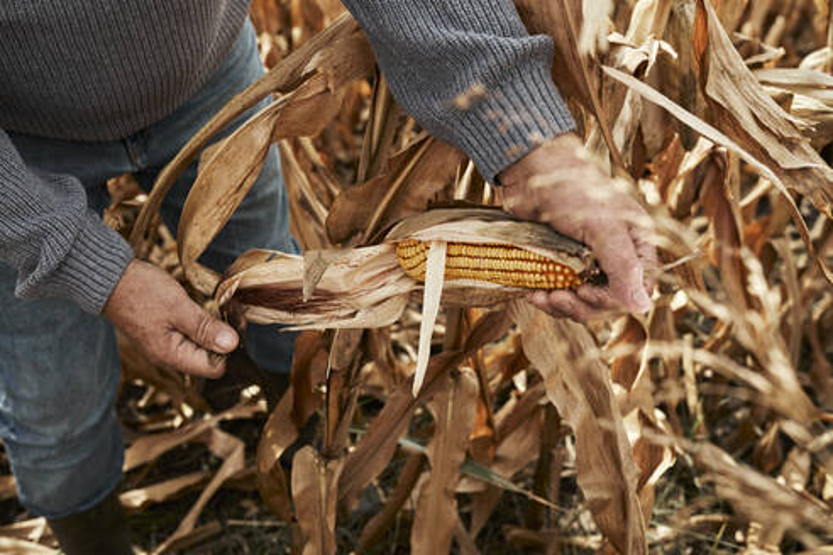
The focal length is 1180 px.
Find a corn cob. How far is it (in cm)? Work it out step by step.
Location: (490, 264)
Endpoints: (397, 252), (581, 276)
Span in pixels = √((581 - 397)² + (276 - 252)²) = 186 px
Real span ≈ 16.0 cm
Distance from the camera = focal length × real span / span in pixels = 1180 × 16.0 / 186 = 101.5 cm
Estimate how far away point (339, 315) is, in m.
1.108
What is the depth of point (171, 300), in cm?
112.0
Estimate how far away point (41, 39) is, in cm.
107.3
